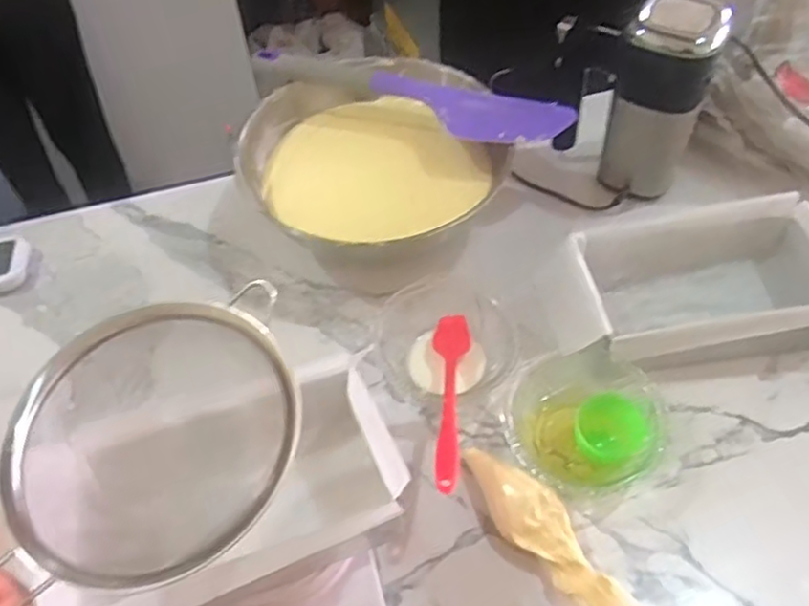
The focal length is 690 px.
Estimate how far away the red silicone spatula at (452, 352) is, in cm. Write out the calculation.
Endpoints: (452, 316), (452, 493)
True span ≈ 14.0 cm
Apparent span = 493 - 316 = 177 px
Depth = focal length × true span / apparent span = 690 × 14.0 / 177 = 54.6 cm
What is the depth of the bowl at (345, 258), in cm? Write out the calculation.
Endpoints: (234, 160), (511, 160)
True span ≈ 28.3 cm
Apparent span = 511 - 234 = 277 px
Depth = focal length × true span / apparent span = 690 × 28.3 / 277 = 70.5 cm
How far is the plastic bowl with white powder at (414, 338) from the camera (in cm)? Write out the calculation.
Endpoints: (375, 342), (515, 342)
True span ≈ 12.2 cm
Apparent span = 515 - 375 = 140 px
Depth = focal length × true span / apparent span = 690 × 12.2 / 140 = 60.1 cm
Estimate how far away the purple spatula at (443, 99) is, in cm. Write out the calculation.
Endpoints: (252, 63), (571, 126)
True span ≈ 32.8 cm
Apparent span = √((571 - 252)² + (126 - 63)²) = 325 px
Depth = focal length × true span / apparent span = 690 × 32.8 / 325 = 69.6 cm
